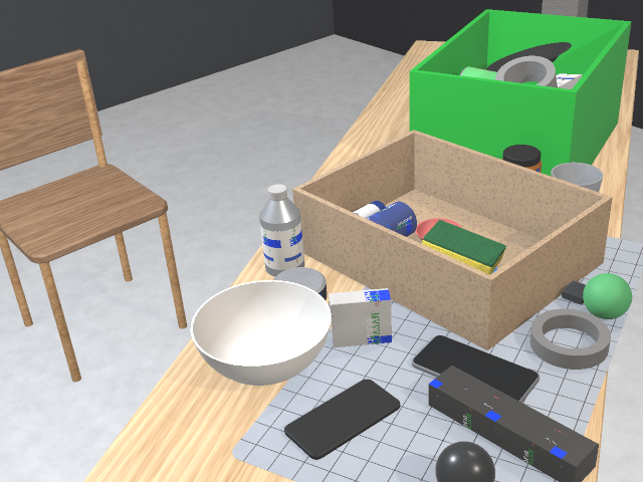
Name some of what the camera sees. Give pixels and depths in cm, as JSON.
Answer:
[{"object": "charger", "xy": [574, 291], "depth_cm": 125.2}, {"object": "bottle", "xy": [281, 232], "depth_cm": 131.3}, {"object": "box", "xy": [513, 426], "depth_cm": 99.0}, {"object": "bowl", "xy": [261, 330], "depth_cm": 121.9}]

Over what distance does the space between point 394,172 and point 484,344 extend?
455 mm

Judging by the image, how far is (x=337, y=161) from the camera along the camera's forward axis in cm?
171.4

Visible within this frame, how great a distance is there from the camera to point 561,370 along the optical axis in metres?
1.127

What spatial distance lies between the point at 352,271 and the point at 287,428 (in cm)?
35.2

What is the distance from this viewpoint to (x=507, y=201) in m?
1.422

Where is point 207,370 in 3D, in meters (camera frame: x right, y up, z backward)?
(-0.162, -0.183, -1.171)

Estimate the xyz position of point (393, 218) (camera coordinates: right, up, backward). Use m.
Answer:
(0.119, 0.038, -1.378)

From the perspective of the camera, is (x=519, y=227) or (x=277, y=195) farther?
(x=519, y=227)

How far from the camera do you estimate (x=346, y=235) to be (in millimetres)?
1306

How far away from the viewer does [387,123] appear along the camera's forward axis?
186.2cm

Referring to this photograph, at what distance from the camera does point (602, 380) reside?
43.51 inches

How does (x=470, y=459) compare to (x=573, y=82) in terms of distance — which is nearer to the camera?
(x=470, y=459)

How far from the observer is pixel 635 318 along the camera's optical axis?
8.549ft

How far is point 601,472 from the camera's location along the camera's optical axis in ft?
6.861

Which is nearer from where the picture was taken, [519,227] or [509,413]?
[509,413]

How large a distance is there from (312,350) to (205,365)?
185 mm

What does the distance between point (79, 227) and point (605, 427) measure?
155.8cm
